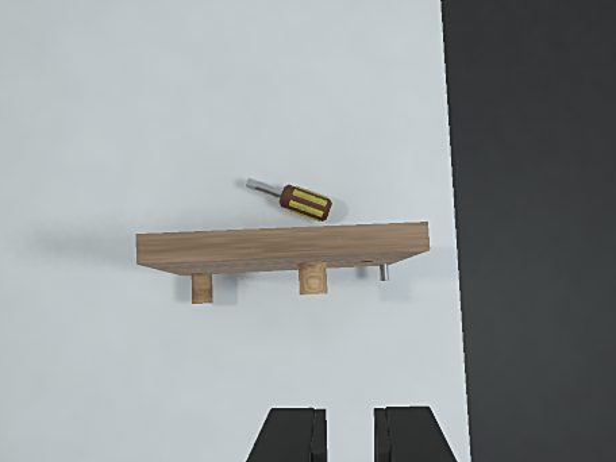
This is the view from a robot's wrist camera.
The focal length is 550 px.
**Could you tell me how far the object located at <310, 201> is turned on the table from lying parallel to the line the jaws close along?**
about 20°

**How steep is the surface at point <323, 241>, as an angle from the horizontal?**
about 0°

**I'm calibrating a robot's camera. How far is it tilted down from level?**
about 82°

